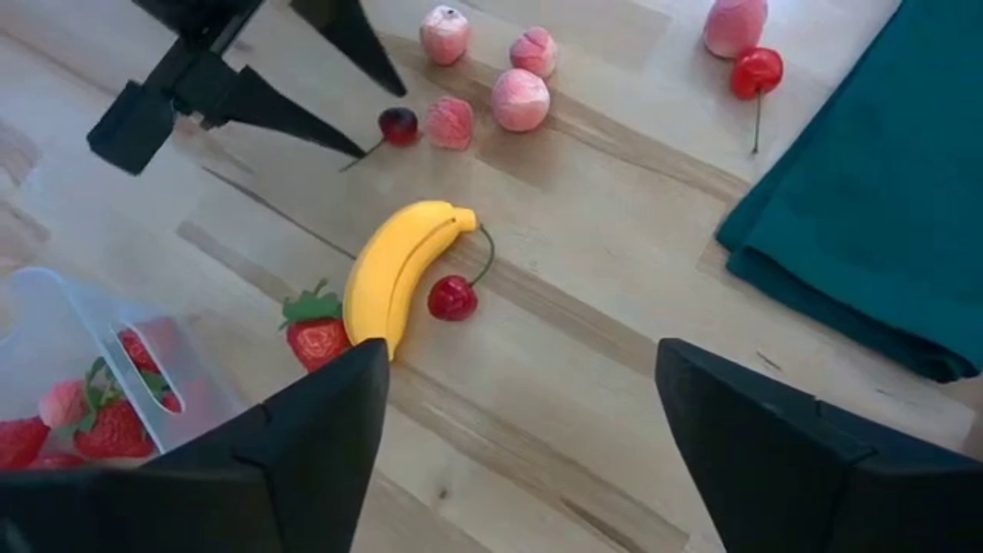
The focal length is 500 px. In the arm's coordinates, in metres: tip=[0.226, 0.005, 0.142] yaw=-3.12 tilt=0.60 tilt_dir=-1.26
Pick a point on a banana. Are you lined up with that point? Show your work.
Banana: at (421, 229)
Spot straight below the gripper: (569, 373)
Offset right in the picture: about -0.072 m
Offset up in the picture: about 0.073 m
Picture right, in the arm's axes = (cos(yaw), sin(yaw)) = (cos(-3.12), sin(-3.12)) = (-1.000, -0.022)
Picture up, in the arm's axes = (-sin(yaw), cos(yaw)) = (0.022, -1.000)
Move = offset right * picture right + offset up * picture up = -0.072 * (-1.000, -0.022) + 0.073 * (0.022, -1.000) = (0.074, -0.071) m
Target = tip + move = (0.226, 0.005) + (0.074, -0.071) = (0.300, -0.066) m
Length of the move = sqrt(0.074^2 + (-0.071)^2) = 0.103 m
Lined up (within 0.02 m)? 0.103 >= 0.02, so no
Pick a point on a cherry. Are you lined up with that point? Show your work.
Cherry: at (397, 120)
Spot straight below the gripper: (569, 373)
Offset right in the picture: about -0.094 m
Offset up in the picture: about 0.143 m
Picture right, in the arm's axes = (cos(yaw), sin(yaw)) = (cos(-3.12), sin(-3.12)) = (-1.000, -0.022)
Picture up, in the arm's axes = (-sin(yaw), cos(yaw)) = (0.022, -1.000)
Move = offset right * picture right + offset up * picture up = -0.094 * (-1.000, -0.022) + 0.143 * (0.022, -1.000) = (0.097, -0.141) m
Target = tip + move = (0.226, 0.005) + (0.097, -0.141) = (0.323, -0.136) m
Length of the move = sqrt(0.097^2 + (-0.141)^2) = 0.171 m
Lined up (within 0.02 m)? 0.171 >= 0.02, so no
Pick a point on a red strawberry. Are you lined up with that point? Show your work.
Red strawberry: at (25, 443)
Spot straight below the gripper: (569, 373)
Offset right in the picture: about -0.292 m
Offset up in the picture: about -0.039 m
Picture right, in the arm's axes = (cos(yaw), sin(yaw)) = (cos(-3.12), sin(-3.12)) = (-1.000, -0.022)
Picture up, in the arm's axes = (-sin(yaw), cos(yaw)) = (0.022, -1.000)
Move = offset right * picture right + offset up * picture up = -0.292 * (-1.000, -0.022) + (-0.039) * (0.022, -1.000) = (0.291, 0.045) m
Target = tip + move = (0.226, 0.005) + (0.291, 0.045) = (0.517, 0.050) m
Length of the move = sqrt(0.291^2 + 0.045^2) = 0.294 m
Lined up (within 0.02 m)? 0.294 >= 0.02, so no
